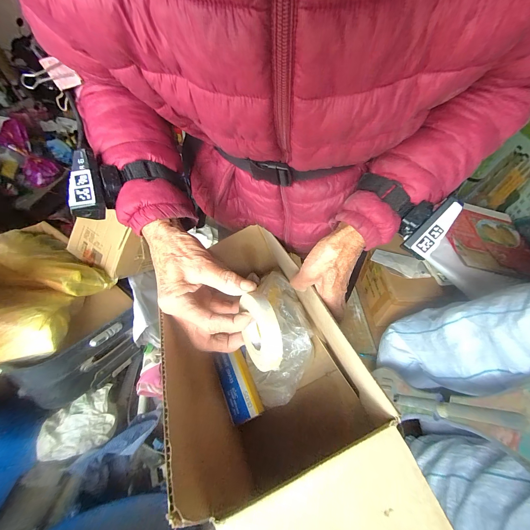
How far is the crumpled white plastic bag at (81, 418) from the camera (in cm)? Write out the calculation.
Edges: (35, 447), (117, 409)
Real size ≈ 30.0 cm
Apparent size = √((117 − 35)² + (447 − 409)²) = 90 px
Focal length ≈ 230 px
Distance = focal length × real size / apparent size = 230 × 30.0 / 90 = 76.7 cm
